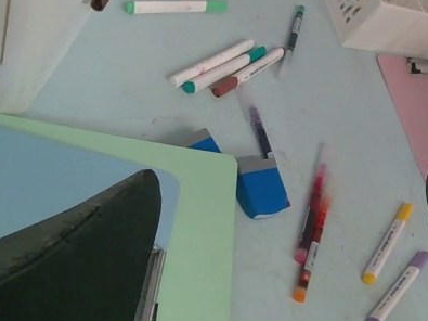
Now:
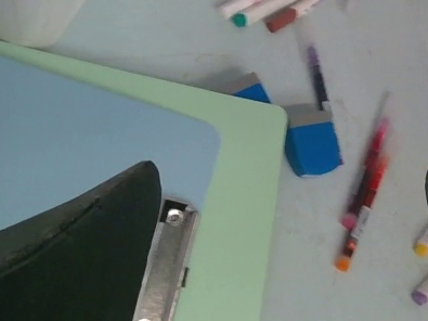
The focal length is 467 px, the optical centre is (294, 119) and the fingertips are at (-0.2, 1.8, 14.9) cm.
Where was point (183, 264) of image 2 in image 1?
[153, 299]
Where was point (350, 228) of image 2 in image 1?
[303, 262]
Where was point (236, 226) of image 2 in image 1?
[200, 262]
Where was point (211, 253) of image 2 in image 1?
[179, 287]
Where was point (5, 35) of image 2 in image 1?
out of view
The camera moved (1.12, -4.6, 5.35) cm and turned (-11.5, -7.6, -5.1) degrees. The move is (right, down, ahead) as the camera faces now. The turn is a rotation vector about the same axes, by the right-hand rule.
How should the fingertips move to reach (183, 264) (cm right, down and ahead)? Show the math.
In image 1: (153, 299)
Lens distortion: small
With the camera's turn undone = (153, 299) rotated by (11.5, 7.6, 5.1) degrees = (214, 185)
Shift in y = 185 − 264 = -79 px
Pixels from centre = 185 − 119 = 66 px
Depth = (focal length × move down − pixels from centre × move ahead) ÷ shift = (467 × (-4.6) − 66 × 5.35) ÷ (-79) = (-2148.2 − 353.1) ÷ (-79) = -2501.3 ÷ (-79) = 31.7 cm
Right of the camera = (x − centre x) × depth ÷ focal length = (183 − 294) × 31.7 ÷ 467 = -7.5 cm
Down from the camera = (y − centre y) × depth ÷ focal length = (264 − 119) × 31.7 ÷ 467 = 9.8 cm
From the fingertips = (right, down, depth) − fingertips = (-7.5, 9.8, 31.7) − (-0.2, 1.8, 14.9) = (-7.3, 8.0, 16.8) cm
Would closing now pinch that exact spot? no
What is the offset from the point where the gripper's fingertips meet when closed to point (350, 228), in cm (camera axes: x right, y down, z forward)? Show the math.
In image 1: (303, 262)
Lens distortion: small
With the camera's turn undone = (303, 262) rotated by (11.5, 7.6, 5.1) degrees = (356, 168)
Shift in y = 168 − 228 = -60 px
Pixels from centre = 168 − 119 = 49 px
Depth = (focal length × move down − pixels from centre × move ahead) ÷ shift = (467 × (-4.6) − 49 × 5.35) ÷ (-60) = (-2148.2 − 262.15) ÷ (-60) = -2410.35 ÷ (-60) = 40.2 cm
Right of the camera = (x − centre x) × depth ÷ focal length = (350 − 294) × 40.2 ÷ 467 = 4.8 cm
Down from the camera = (y − centre y) × depth ÷ focal length = (228 − 119) × 40.2 ÷ 467 = 9.4 cm
From the fingertips = (right, down, depth) − fingertips = (4.8, 9.4, 40.2) − (-0.2, 1.8, 14.9) = (5.0, 7.6, 25.3) cm
Would closing now pinch that exact spot? no
